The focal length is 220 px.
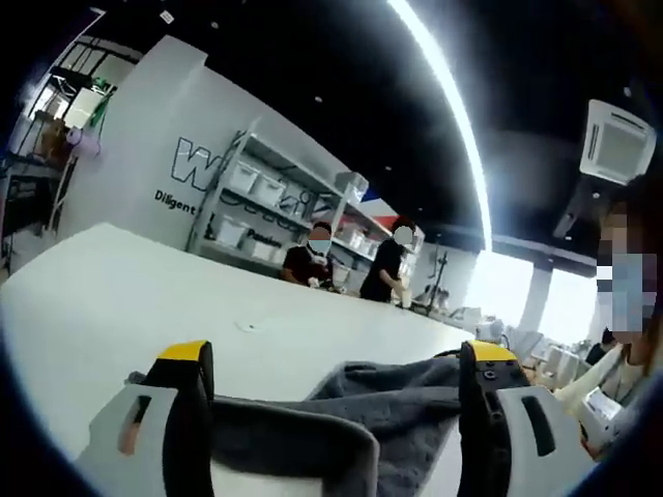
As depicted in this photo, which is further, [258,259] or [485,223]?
[485,223]

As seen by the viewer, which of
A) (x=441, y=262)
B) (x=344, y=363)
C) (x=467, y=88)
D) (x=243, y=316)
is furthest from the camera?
(x=441, y=262)

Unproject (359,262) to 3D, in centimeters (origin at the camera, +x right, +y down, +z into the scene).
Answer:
(49.6, 27.4, 436.8)

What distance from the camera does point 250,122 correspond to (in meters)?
2.299

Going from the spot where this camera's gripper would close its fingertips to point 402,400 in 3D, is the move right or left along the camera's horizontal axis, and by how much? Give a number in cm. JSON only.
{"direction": "right", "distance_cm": 8.6}

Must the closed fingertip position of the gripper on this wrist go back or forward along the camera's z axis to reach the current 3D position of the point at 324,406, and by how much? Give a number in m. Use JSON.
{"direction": "forward", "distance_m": 0.070}

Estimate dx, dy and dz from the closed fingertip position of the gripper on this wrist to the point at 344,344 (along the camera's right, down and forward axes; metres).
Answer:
(0.026, 0.186, 0.383)

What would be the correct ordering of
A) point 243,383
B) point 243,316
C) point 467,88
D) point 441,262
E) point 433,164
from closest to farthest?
1. point 243,383
2. point 243,316
3. point 467,88
4. point 441,262
5. point 433,164

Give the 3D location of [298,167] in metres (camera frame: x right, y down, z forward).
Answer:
(-0.412, -0.927, 2.357)

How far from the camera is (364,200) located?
4.276 metres

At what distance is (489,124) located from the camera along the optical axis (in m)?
1.726

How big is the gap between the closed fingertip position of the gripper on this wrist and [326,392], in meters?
0.185

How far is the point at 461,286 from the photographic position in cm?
530.8

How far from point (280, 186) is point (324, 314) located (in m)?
1.745

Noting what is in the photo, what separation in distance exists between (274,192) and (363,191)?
148.6 cm

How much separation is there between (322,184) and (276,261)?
112.3 cm

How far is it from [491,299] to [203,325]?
6.242 meters

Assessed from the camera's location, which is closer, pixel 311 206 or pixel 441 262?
pixel 441 262

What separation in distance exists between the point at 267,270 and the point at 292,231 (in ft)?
2.243

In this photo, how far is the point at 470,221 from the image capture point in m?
4.141

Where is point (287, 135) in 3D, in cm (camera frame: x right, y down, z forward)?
(-66.2, -157.7, 271.1)

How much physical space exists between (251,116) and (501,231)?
17.418 feet

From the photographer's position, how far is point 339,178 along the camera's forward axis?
325.0cm

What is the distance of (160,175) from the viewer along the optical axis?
1.705 metres

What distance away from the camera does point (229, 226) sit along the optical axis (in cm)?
202.8

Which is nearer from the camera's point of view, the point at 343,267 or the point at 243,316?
the point at 243,316

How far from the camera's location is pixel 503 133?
5.614 feet
